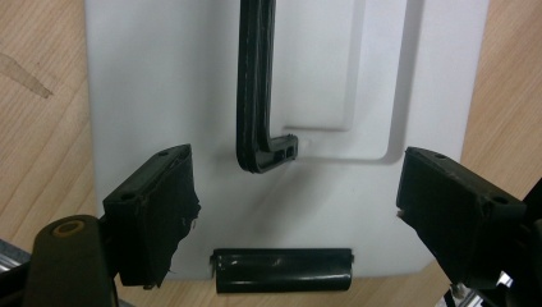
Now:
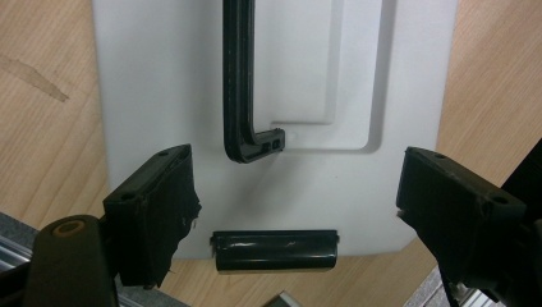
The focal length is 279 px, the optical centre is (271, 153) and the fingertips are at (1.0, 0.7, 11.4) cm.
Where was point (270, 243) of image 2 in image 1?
[277, 263]
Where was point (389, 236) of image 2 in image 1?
[408, 255]
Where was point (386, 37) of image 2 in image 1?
[411, 37]
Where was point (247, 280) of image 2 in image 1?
[247, 302]
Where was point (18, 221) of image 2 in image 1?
out of view
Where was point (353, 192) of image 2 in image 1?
[371, 207]
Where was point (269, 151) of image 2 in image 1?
[283, 159]
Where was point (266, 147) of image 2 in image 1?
[279, 155]
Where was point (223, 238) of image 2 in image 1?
[224, 257]
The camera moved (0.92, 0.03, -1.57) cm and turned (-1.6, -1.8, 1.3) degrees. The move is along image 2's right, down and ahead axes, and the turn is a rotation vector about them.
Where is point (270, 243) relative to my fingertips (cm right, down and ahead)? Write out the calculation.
Match in image 1: (277, 263)
Lens distortion: small
Without the rotation = (277, 263) rotated by (1.6, 1.8, -1.3) degrees = (288, 254)
Parallax in x = 288 − 270 = 18 px
Pixels from centre = 288 − 271 = 17 px
Depth = (focal length × move right − pixels from centre × move ahead) ÷ parallax = (279 × 0.92 − 17 × (-1.57)) ÷ 18 = (256.68 − (-26.69)) ÷ 18 = 283.37 ÷ 18 = 15.7 cm
Right of the camera = (x − centre x) × depth ÷ focal length = (270 − 271) × 15.7 ÷ 279 = -0.1 cm
Down from the camera = (y − centre y) × depth ÷ focal length = (243 − 153) × 15.7 ÷ 279 = 5.1 cm
From the fingertips = (right, down, depth) − fingertips = (-0.1, 5.1, 15.7) − (1.0, 0.7, 11.4) = (-1.1, 4.4, 4.3) cm
Between the fingers? no
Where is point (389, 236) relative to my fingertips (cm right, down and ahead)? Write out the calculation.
Match in image 1: (408, 255)
Lens distortion: small
Without the rotation = (408, 255) rotated by (1.6, 1.8, -1.3) degrees = (420, 245)
Parallax in x = 420 − 389 = 31 px
Pixels from centre = 420 − 271 = 149 px
Depth = (focal length × move right − pixels from centre × move ahead) ÷ parallax = (279 × 0.92 − 149 × (-1.57)) ÷ 31 = (256.68 − (-233.93)) ÷ 31 = 490.61 ÷ 31 = 15.8 cm
Right of the camera = (x − centre x) × depth ÷ focal length = (389 − 271) × 15.8 ÷ 279 = 6.7 cm
Down from the camera = (y − centre y) × depth ÷ focal length = (236 − 153) × 15.8 ÷ 279 = 4.7 cm
From the fingertips = (right, down, depth) − fingertips = (6.7, 4.7, 15.8) − (1.0, 0.7, 11.4) = (5.7, 4.0, 4.4) cm
Between the fingers? no
